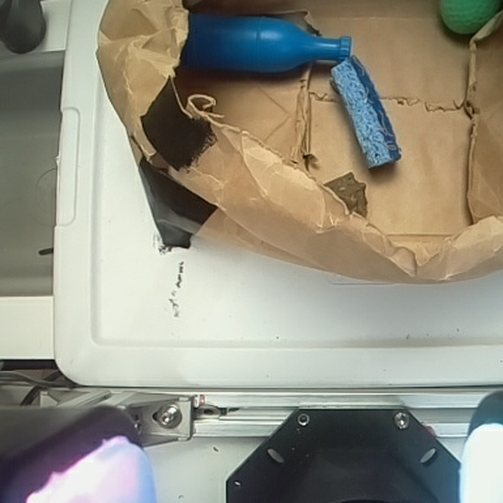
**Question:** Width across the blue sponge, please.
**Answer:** It measures about 1.9 centimetres.

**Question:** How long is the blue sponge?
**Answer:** Maybe 6.7 centimetres.

